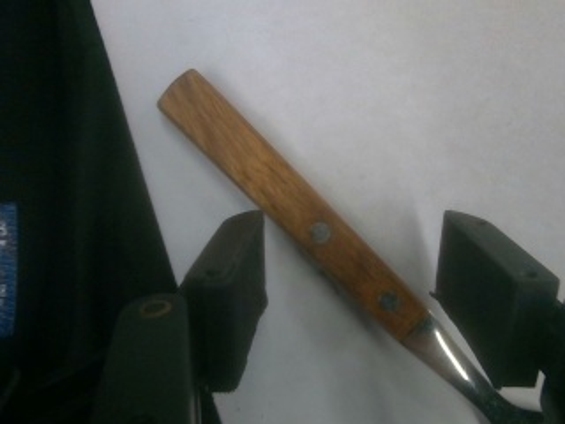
Question: open gripper how much for the brown riveted handle at column 196, row 108 (cm)? Just the number.
Answer: 1.4

Question: What is the longest dimension of the brown riveted handle at column 196, row 108 (cm)? Just the number.
Answer: 9.4

Question: Camera distance of the brown riveted handle at column 196, row 108 (cm)? Just the number.
Answer: 11.1

